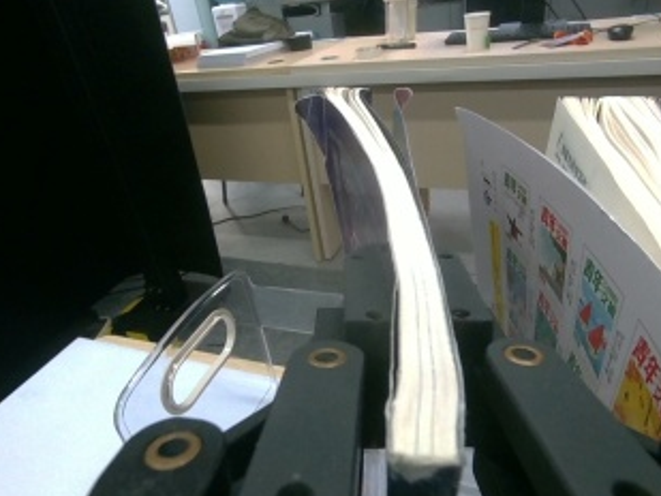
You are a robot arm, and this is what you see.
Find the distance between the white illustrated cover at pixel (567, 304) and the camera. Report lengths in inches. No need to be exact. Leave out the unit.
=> 6
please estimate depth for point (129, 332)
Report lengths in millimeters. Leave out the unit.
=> 1562
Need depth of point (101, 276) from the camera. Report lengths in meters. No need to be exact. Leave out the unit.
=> 1.60
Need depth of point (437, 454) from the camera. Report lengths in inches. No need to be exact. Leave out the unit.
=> 2
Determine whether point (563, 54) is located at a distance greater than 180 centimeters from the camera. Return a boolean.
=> False
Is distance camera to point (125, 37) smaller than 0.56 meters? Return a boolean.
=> False
